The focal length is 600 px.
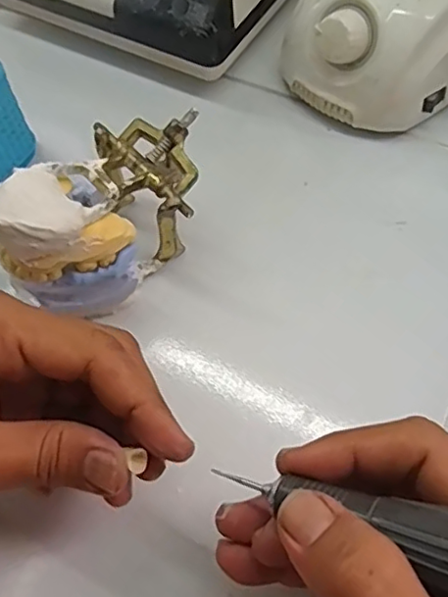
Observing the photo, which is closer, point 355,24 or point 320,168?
point 355,24

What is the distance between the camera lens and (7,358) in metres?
0.221

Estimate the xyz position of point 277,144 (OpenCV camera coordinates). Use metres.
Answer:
(0.034, -0.097, 0.371)

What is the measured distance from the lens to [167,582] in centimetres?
25.6

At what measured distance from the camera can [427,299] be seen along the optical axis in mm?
313

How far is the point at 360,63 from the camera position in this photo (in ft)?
1.113

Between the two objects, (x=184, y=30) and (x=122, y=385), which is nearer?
(x=122, y=385)

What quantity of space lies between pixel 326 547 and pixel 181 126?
8.06 inches

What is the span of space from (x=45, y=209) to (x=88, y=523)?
0.454 ft

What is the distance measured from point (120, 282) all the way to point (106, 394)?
83 millimetres

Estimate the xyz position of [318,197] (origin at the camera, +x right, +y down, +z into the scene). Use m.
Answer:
(0.055, -0.060, 0.350)

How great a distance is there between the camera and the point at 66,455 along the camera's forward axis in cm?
22.6

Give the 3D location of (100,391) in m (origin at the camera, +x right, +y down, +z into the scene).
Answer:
(-0.045, 0.034, 0.222)

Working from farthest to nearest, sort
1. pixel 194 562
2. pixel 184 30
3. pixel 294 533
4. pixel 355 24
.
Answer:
1. pixel 184 30
2. pixel 355 24
3. pixel 194 562
4. pixel 294 533

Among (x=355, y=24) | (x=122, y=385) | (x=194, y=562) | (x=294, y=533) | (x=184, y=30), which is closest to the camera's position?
(x=294, y=533)

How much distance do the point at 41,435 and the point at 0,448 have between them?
1.6 centimetres

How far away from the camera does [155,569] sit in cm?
25.9

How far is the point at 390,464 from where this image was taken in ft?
0.674

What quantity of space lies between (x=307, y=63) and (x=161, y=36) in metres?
0.093

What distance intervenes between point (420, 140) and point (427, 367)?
14.8 cm

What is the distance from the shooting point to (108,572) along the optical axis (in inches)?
10.22

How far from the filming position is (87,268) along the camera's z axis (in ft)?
0.932
